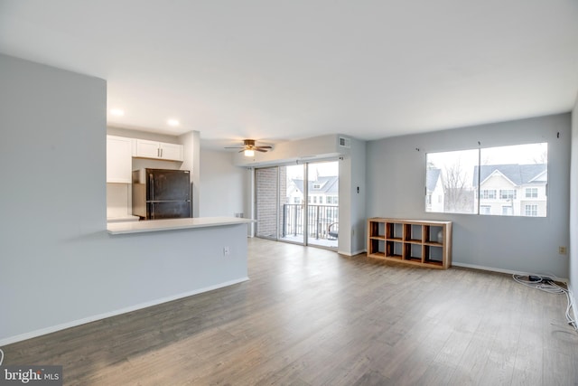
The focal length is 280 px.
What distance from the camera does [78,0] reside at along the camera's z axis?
1.67 meters

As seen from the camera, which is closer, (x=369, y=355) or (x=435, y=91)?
(x=369, y=355)

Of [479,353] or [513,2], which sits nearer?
[513,2]

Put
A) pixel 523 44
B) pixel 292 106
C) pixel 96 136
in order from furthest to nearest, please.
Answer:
pixel 292 106, pixel 96 136, pixel 523 44

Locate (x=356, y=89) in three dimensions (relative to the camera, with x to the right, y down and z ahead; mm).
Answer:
(759, -1161, 3113)

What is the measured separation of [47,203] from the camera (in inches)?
99.9

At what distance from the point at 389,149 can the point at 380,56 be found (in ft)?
12.1

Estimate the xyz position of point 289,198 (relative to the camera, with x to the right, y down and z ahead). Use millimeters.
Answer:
(12, 145, 7406)

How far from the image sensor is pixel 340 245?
19.4ft

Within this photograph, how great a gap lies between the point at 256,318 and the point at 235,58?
2.51 meters

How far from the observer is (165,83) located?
2932 millimetres

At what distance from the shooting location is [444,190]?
16.8 feet

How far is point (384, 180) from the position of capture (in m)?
5.86

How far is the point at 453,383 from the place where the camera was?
188 cm

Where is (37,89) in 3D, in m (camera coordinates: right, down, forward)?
(-2.29, -0.94, 2.51)

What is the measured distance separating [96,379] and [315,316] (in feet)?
6.19

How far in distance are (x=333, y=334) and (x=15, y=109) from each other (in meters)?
3.45

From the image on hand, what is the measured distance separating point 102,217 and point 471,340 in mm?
3720

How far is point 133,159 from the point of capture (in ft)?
16.3

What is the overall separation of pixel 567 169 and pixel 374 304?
11.4 ft

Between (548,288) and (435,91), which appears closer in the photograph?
(435,91)

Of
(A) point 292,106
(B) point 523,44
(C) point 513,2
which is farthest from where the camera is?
(A) point 292,106

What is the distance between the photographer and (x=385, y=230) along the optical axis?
5.50 m
